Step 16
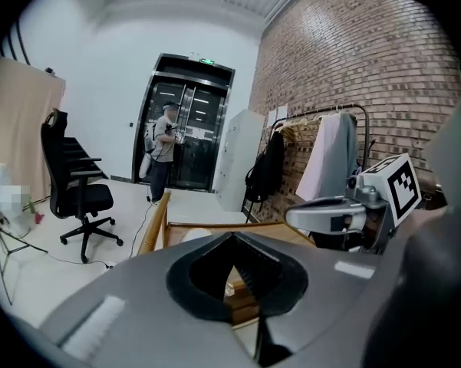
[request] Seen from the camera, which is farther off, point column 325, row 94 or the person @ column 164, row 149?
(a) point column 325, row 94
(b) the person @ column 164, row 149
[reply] (b) the person @ column 164, row 149
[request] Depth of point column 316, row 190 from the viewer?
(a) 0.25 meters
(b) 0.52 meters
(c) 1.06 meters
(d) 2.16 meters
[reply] (b) 0.52 meters
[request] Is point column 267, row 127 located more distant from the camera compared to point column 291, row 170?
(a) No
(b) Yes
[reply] (b) Yes
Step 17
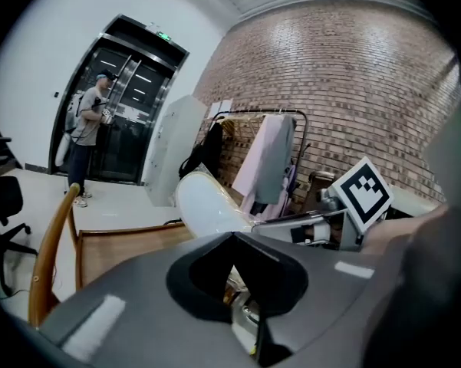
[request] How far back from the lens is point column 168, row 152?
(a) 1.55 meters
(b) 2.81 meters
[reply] (a) 1.55 meters
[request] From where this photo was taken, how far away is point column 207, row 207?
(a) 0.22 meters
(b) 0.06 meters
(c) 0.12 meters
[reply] (a) 0.22 meters
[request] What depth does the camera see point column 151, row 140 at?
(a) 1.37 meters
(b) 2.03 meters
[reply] (b) 2.03 meters
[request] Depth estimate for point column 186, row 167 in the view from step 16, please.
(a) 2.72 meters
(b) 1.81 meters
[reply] (a) 2.72 meters
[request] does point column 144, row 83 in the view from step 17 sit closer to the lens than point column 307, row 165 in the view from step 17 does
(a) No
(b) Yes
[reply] (a) No
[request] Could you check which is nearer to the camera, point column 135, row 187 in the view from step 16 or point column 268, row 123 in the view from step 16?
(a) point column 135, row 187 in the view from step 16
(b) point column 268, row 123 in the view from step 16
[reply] (b) point column 268, row 123 in the view from step 16
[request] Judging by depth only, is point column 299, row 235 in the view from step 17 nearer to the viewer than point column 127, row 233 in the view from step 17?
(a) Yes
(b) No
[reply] (a) Yes
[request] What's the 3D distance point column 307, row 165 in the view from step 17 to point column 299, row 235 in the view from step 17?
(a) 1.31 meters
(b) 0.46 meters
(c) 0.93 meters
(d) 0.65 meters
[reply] (c) 0.93 meters
